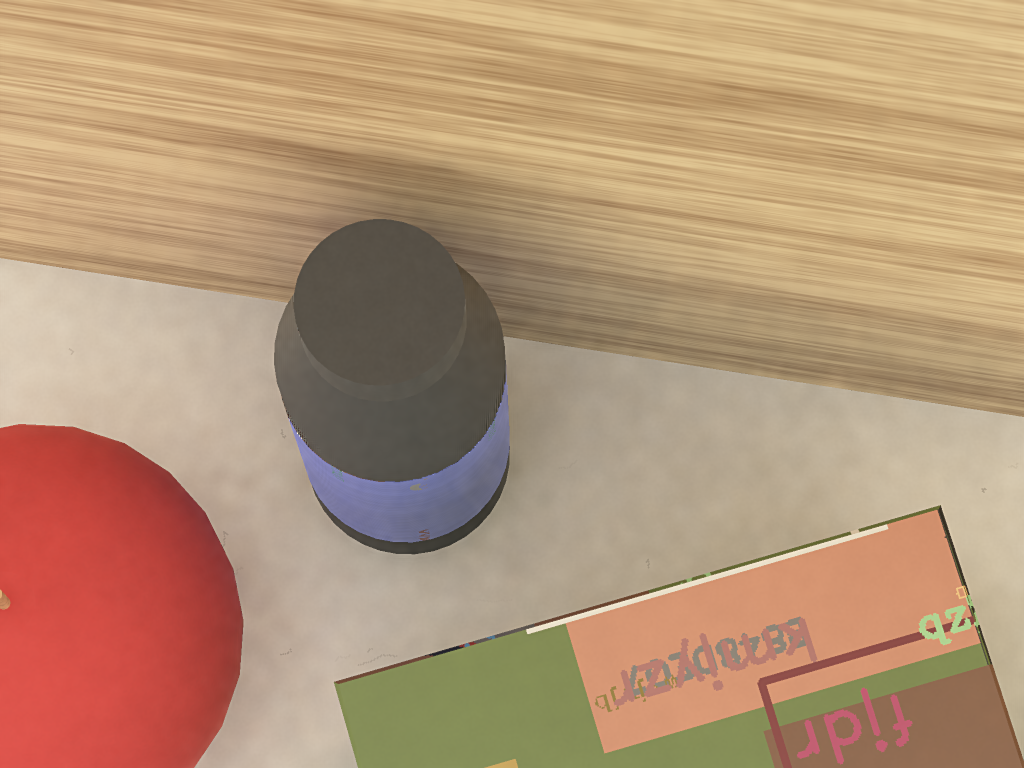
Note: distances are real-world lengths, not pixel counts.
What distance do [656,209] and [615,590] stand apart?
0.421 ft

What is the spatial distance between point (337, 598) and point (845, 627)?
129 millimetres

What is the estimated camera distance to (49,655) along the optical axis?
65.9 centimetres

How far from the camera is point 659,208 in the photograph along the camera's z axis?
63.2cm

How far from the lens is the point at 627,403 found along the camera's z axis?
746 millimetres

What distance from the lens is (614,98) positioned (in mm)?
572

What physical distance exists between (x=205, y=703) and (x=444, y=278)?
0.114 meters

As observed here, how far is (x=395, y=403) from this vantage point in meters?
0.628

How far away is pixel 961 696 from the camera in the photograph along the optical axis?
65.2 centimetres

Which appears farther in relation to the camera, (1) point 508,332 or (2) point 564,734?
(1) point 508,332

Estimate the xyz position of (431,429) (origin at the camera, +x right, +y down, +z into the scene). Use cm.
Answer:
(-1.5, 0.8, 64.0)

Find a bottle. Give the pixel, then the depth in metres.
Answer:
(395, 387), 0.613 metres

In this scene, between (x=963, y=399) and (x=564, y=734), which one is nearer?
(x=564, y=734)

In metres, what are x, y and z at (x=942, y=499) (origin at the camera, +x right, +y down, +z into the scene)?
(0.091, 0.024, 0.741)

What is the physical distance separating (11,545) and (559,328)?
13.3cm

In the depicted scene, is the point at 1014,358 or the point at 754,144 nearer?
the point at 754,144

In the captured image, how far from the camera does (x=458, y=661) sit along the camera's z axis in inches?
25.74

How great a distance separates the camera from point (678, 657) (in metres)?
0.654
